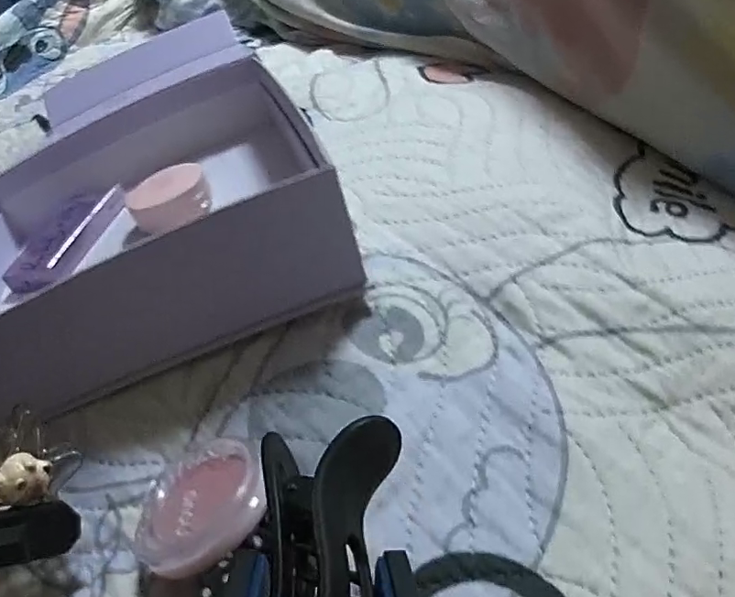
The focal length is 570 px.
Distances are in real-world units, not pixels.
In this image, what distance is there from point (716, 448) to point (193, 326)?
20.6 cm

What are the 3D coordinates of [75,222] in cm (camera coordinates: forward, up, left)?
(32.5, 5.6, 18.2)

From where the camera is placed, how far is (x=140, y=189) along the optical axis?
1.042 ft

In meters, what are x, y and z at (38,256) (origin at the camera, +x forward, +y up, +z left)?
(0.306, 0.034, 0.199)

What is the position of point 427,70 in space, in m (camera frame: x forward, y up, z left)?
(0.433, 0.187, -0.050)

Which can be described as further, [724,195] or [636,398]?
[724,195]

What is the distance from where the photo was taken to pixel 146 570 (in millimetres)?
164

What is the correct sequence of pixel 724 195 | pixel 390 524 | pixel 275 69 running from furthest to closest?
1. pixel 275 69
2. pixel 724 195
3. pixel 390 524

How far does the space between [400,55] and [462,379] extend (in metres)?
0.359

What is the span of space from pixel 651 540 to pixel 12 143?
67.2cm

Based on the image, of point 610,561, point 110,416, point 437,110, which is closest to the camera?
point 610,561

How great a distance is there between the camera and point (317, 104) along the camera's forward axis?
0.399 meters

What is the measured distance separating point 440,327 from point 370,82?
0.869 ft

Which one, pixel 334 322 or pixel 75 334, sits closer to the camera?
pixel 75 334

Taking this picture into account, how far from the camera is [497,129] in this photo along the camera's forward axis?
1.110ft

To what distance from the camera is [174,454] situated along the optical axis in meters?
0.202

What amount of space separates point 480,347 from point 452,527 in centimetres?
7.8

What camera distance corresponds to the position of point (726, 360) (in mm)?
197

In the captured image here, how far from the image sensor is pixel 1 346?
0.640 ft

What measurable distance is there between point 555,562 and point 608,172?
0.236 metres

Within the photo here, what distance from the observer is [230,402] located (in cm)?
21.3

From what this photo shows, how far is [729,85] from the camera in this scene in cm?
24.5

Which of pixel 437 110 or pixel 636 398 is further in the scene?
pixel 437 110
